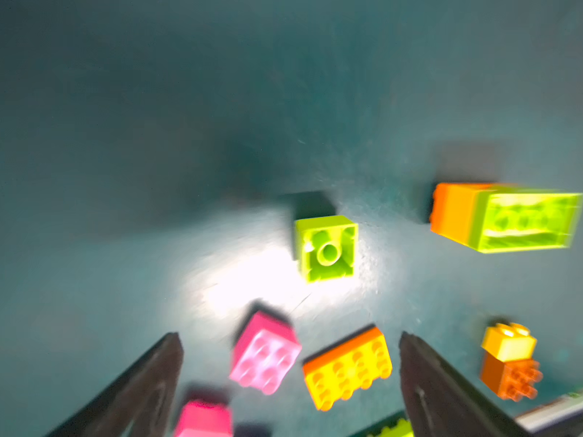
Operator: Looking at the picture, what's the actual width of the orange oblong brick near (345, 369)? Tell me briefly.
Robot: Maybe 34 mm.
Operator: how big is the orange oblong brick near (345, 369) lengthwise
Tell me briefly.
Robot: My estimate is 64 mm.
Operator: The orange oblong brick near (345, 369) and the lime square brick near (326, 235): distance? Tell me briefly.
Robot: Looks like 102 mm.
